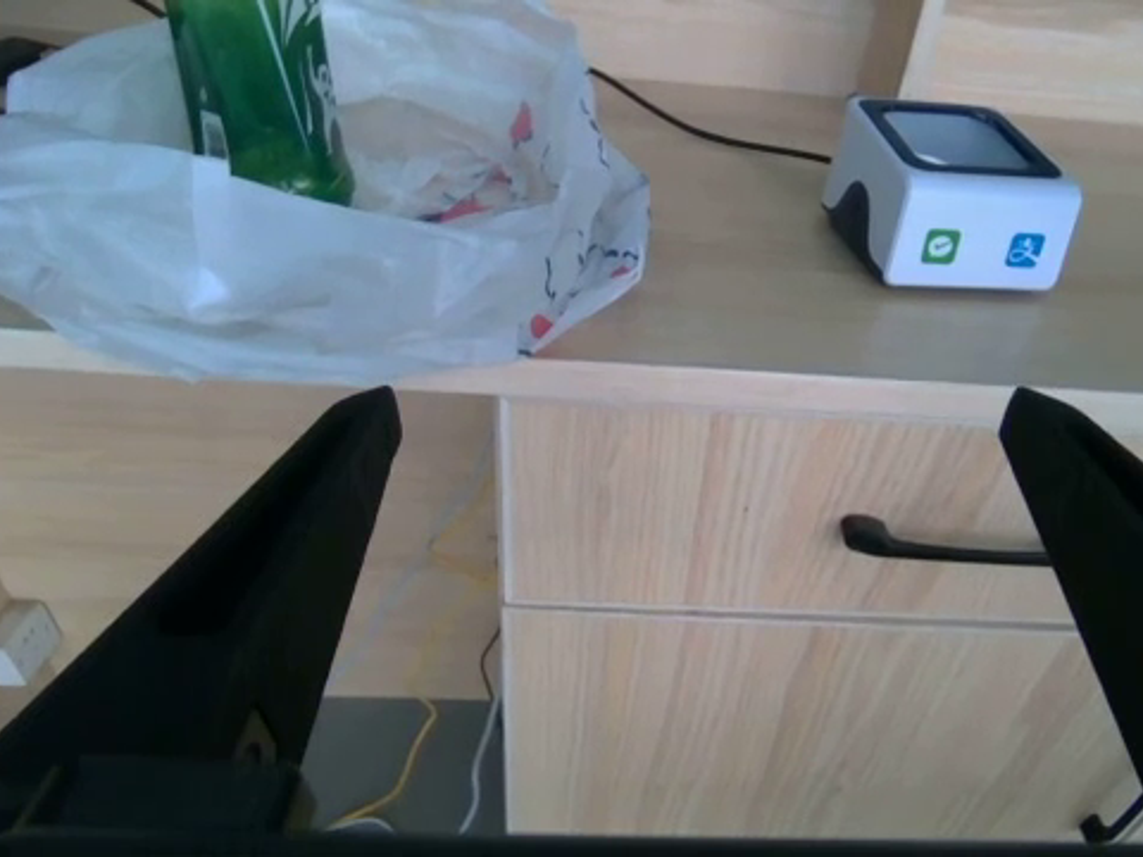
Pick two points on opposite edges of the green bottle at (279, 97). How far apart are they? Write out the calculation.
Actual size ≈ 5.9 cm
Edges: (191, 114), (332, 88)
Size in pixels = √((332 - 191)² + (114 - 88)²) = 143 px
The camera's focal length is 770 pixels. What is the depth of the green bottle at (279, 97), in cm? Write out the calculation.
Depth = focal length × actual size / size in pixels = 770 × 5.9 / 143 = 31.8 cm
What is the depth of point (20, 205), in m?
0.179
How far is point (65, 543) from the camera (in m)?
0.994
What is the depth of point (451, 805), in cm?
106.1
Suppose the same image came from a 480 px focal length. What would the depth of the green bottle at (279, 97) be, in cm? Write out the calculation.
Depth = focal length × actual size / size in pixels = 480 × 5.9 / 143 = 19.8 cm
